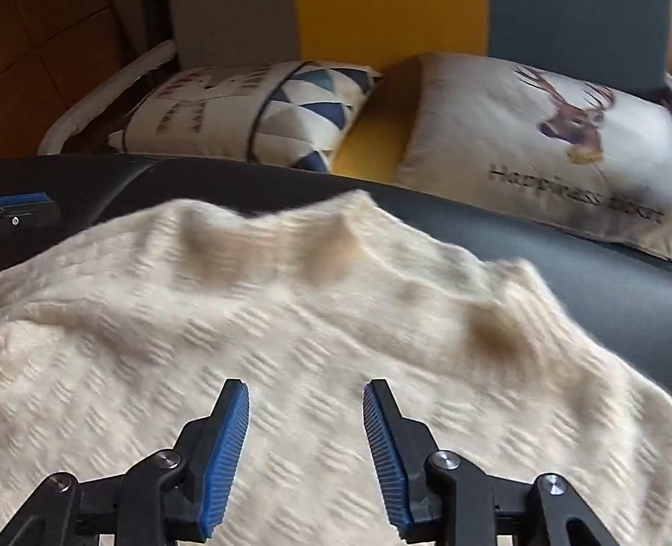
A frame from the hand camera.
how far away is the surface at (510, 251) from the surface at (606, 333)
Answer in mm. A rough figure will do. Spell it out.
Eighty-five millimetres
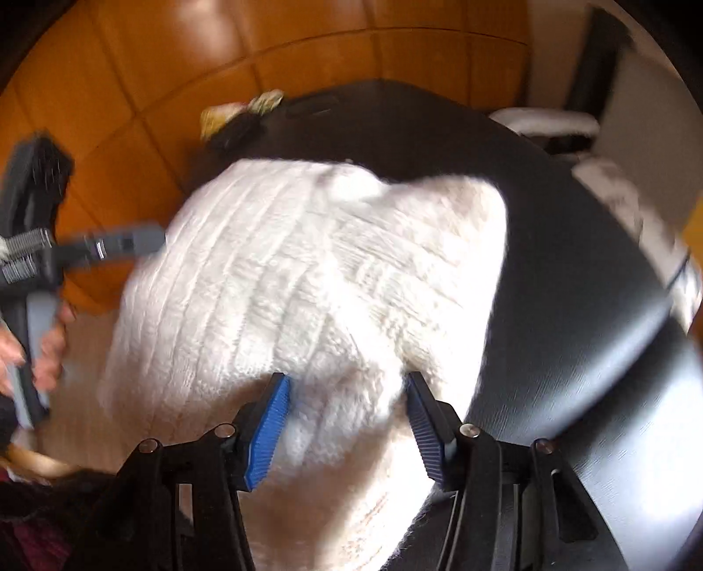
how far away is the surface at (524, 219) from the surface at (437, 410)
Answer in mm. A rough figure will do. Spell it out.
Two hundred thirteen millimetres
